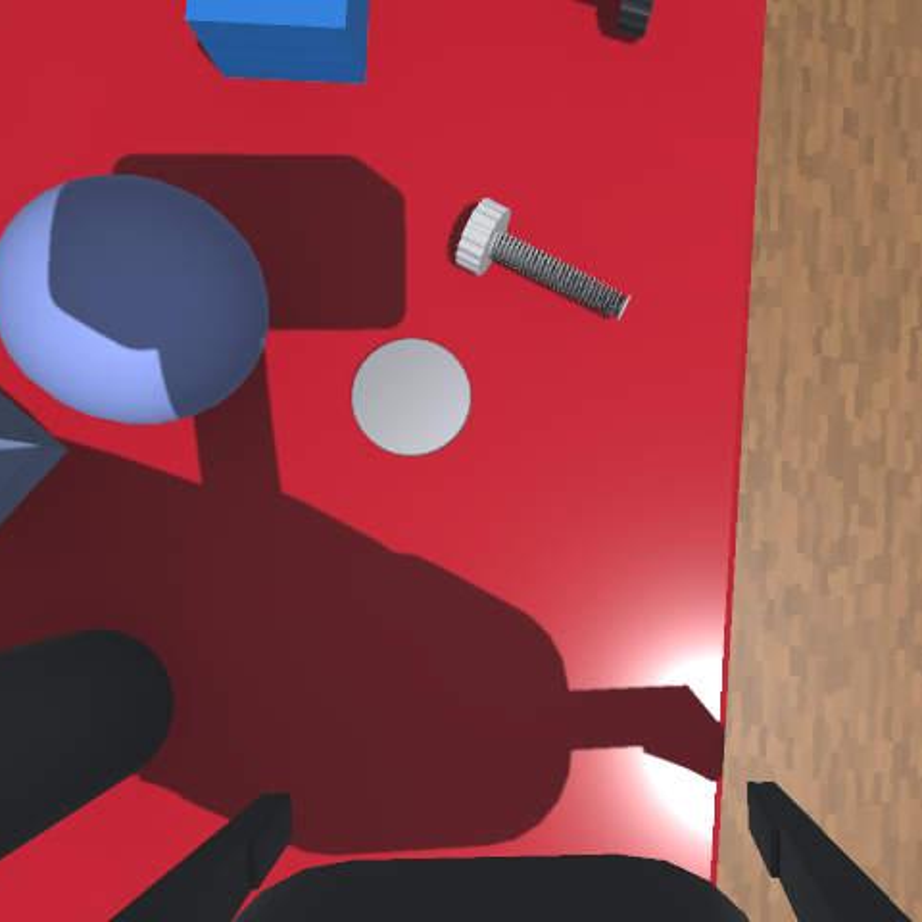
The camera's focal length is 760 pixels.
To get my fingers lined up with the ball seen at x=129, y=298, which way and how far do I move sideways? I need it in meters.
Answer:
Looks like 0.058 meters to the left.
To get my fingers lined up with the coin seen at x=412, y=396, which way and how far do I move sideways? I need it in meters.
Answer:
Looks like 0.023 meters to the left.
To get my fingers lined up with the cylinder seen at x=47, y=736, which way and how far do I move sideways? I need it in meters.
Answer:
Looks like 0.067 meters to the left.
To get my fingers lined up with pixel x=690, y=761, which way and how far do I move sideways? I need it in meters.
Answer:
Looks like 0.034 meters to the right.
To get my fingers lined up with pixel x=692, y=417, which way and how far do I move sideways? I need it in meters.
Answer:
Looks like 0.035 meters to the right.
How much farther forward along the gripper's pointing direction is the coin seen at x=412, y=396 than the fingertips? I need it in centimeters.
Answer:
About 1.7 centimeters, forward only.
